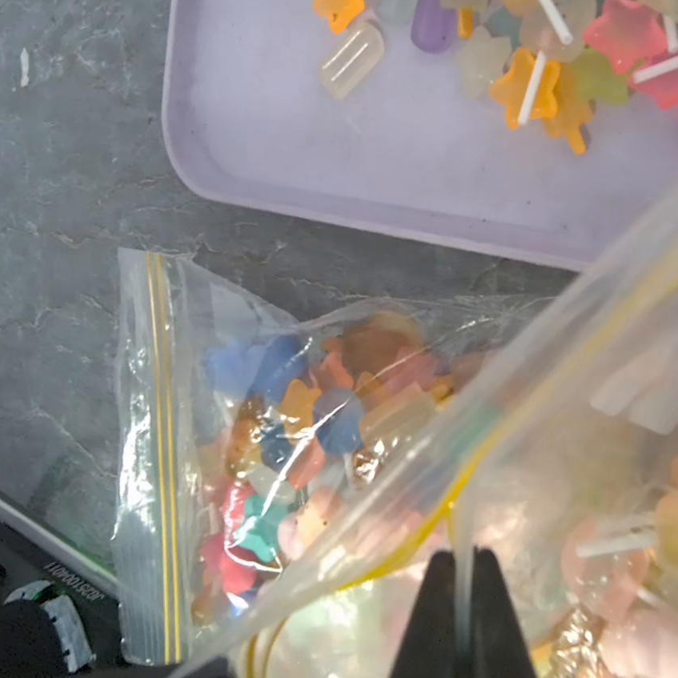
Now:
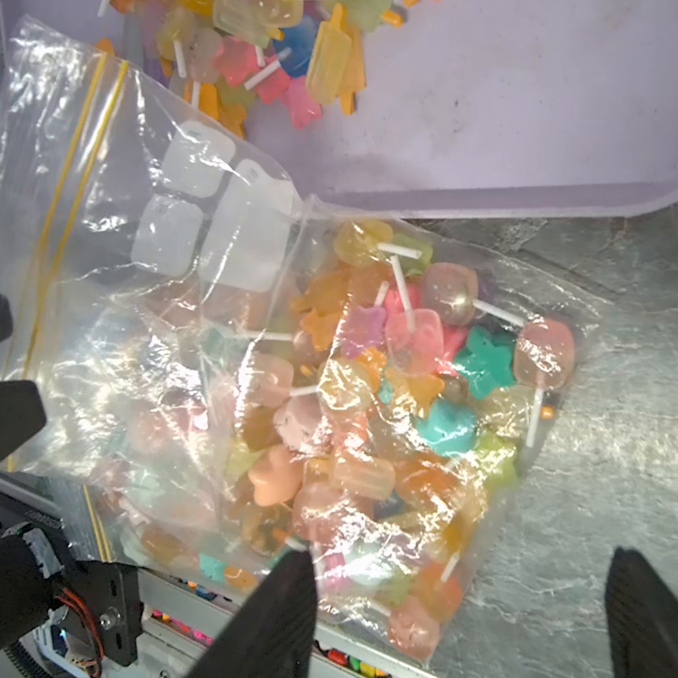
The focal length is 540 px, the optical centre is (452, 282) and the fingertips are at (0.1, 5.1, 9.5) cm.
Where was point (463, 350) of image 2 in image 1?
out of view
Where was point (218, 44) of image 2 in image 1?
[594, 6]
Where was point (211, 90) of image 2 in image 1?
[554, 72]
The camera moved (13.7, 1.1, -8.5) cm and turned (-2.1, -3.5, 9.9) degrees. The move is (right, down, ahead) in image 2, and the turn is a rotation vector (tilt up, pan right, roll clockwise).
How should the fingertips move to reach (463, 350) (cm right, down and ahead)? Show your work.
Match in image 1: out of view, so can't triangulate
Depth ≈ 20.0 cm
Right of the camera ≈ 0.4 cm
Down from the camera ≈ 2.3 cm
From the fingertips = (right, down, depth) − fingertips = (0.4, 2.3, 20.0) − (0.1, 5.1, 9.5) = (0.3, -2.8, 10.5) cm
Between the fingers? no
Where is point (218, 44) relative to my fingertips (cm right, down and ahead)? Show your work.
Match in image 1: (594, 6)
Lens distortion: small
Without the rotation = (594, 6) rotated by (2.1, 3.5, -9.9) degrees = (579, -48)
Parallax in x = 579 − 218 = 361 px
Pixels from centre = 579 − 452 = 127 px
Depth = (focal length × move right − pixels from centre × move ahead) / parallax = (540 × 13.7 − 127 × (-8.5)) / 361 = (7398 − (-1079.5)) / 361 = 8477.5 / 361 = 23.5 cm
Right of the camera ≈ -10.2 cm
Down from the camera ≈ -9.7 cm
From the fingertips = (right, down, depth) − fingertips = (-10.2, -9.7, 23.5) − (0.1, 5.1, 9.5) = (-10.3, -14.8, 14.0) cm
Between the fingers? no
